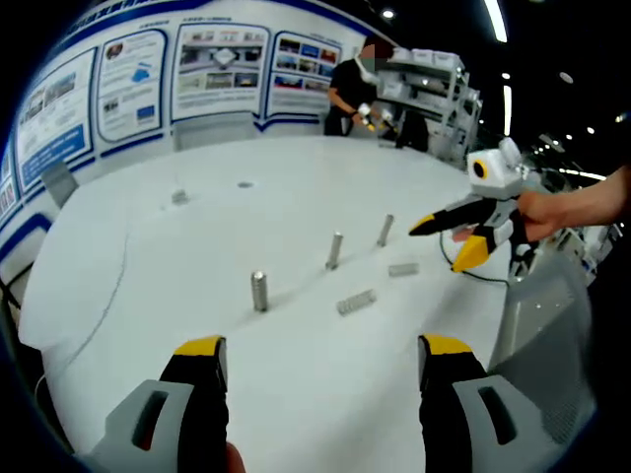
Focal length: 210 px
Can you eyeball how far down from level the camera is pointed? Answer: 36 degrees
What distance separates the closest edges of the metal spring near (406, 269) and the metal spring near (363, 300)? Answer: 0.054 m
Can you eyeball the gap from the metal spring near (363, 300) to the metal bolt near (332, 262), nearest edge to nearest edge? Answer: 0.056 m
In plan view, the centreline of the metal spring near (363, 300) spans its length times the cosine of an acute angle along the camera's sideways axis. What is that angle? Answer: 24 degrees
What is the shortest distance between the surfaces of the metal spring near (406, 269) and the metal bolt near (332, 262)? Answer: 0.078 m
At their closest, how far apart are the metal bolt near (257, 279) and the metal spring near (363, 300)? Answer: 0.082 m
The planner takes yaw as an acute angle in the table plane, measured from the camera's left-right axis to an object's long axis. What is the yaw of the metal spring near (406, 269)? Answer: 9 degrees
